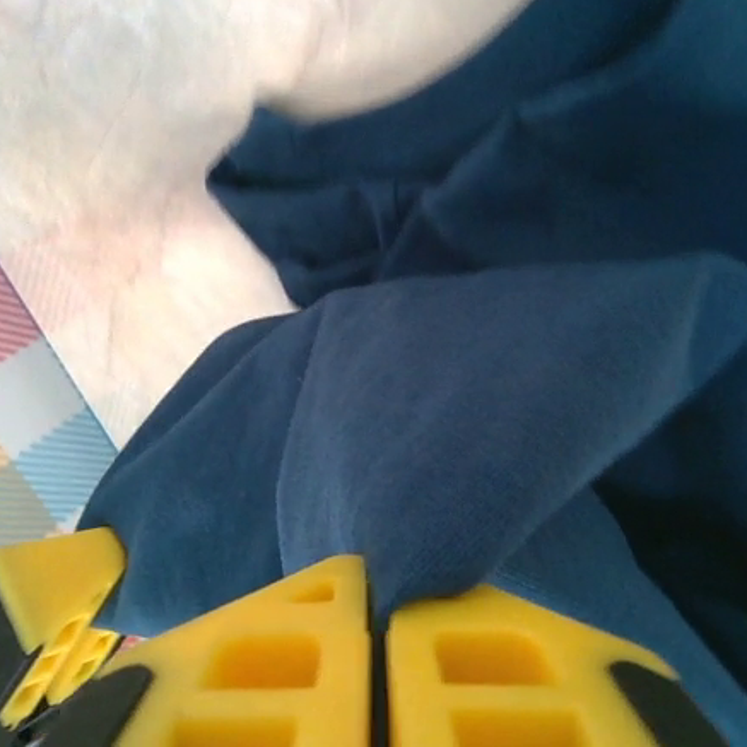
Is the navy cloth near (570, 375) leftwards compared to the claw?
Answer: No.
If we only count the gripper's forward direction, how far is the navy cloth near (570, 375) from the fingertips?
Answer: Around 21mm to go.
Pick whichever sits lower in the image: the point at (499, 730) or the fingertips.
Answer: The point at (499, 730) is lower in the image.
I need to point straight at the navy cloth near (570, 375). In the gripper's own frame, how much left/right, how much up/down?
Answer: Move 29mm to the right and 23mm up.
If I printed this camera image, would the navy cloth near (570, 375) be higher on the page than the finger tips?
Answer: Yes.
